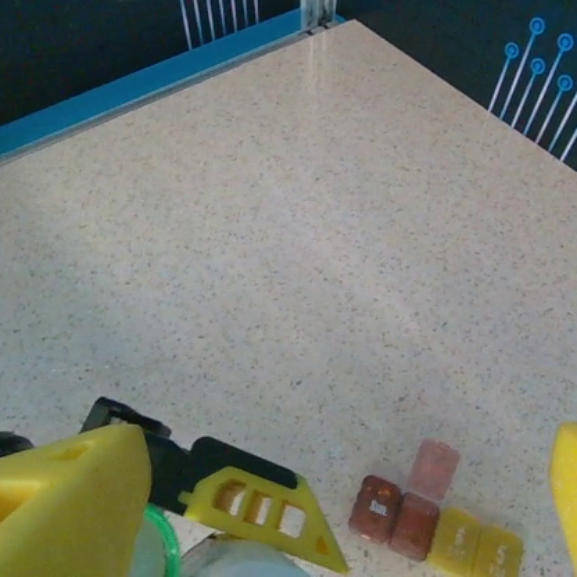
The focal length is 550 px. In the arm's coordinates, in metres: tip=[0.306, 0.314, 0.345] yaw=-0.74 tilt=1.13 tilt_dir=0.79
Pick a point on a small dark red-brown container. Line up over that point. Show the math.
Small dark red-brown container: at (376, 504)
Spot straight below the gripper: (321, 564)
Error right in the image ≈ 0.045 m
Error up in the image ≈ 0.065 m
Image right, in the arm's axes = (cos(yaw), sin(yaw)) = (cos(-0.74), sin(-0.74)) = (0.738, -0.674)
Image up, in the arm's axes = (-sin(yaw), cos(yaw)) = (0.674, 0.738)
Move = error right × image right + error up × image up = 0.045 × (0.738, -0.674) + 0.065 × (0.674, 0.738) = (0.077, 0.018) m
Target = tip + move = (0.306, 0.314) + (0.077, 0.018) = (0.383, 0.332) m
Distance to move = √(0.077² + 0.018²) = 0.079 m
Lined up before moving (within 0.02 m)? 0.079 ≥ 0.02, so no
